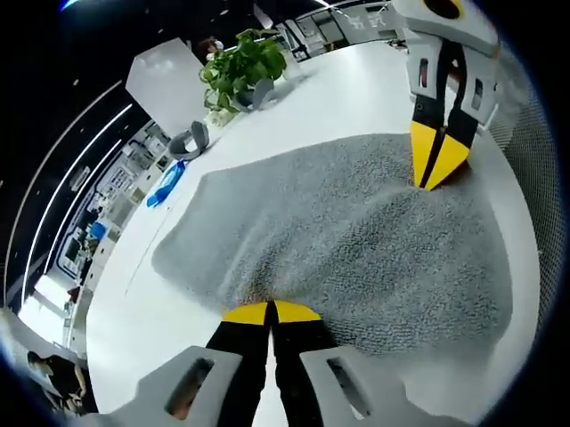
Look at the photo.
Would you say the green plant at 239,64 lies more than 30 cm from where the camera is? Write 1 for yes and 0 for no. 1
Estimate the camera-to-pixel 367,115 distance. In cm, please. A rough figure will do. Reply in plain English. About 22 cm from the camera.
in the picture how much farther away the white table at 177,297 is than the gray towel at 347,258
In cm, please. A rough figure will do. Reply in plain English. 8 cm, approximately.
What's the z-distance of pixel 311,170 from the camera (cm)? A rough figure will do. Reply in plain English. It's about 17 cm away.
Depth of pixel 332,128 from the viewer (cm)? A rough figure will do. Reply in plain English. It's 24 cm away.
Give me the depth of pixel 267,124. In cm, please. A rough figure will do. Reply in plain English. The camera is 39 cm from pixel 267,124.
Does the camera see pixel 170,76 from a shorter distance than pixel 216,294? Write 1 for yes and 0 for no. 0
